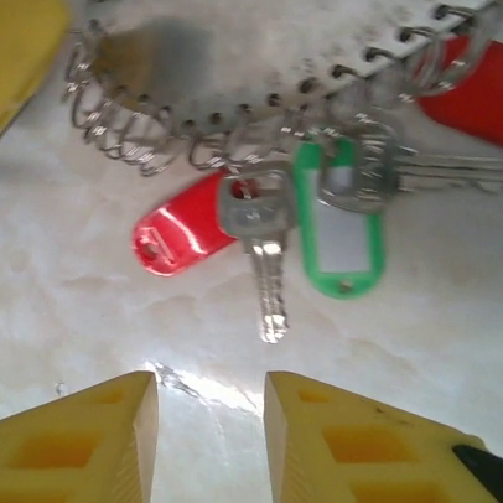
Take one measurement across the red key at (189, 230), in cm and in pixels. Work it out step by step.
Physical size ≈ 2.2 cm
Edges: (171, 200), (205, 257)
Size in the image = √((205 - 171)² + (257 - 200)²) = 66 px
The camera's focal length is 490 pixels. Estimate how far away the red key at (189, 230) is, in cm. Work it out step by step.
Distance = focal length · physical size / size in the image = 490 · 2.2 / 66 = 16.3 cm
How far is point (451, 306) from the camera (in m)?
0.13
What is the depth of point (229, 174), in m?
0.15
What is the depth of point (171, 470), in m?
0.17
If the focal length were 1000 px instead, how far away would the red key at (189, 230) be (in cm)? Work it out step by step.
Distance = focal length · physical size / size in the image = 1000 · 2.2 / 66 = 33.3 cm
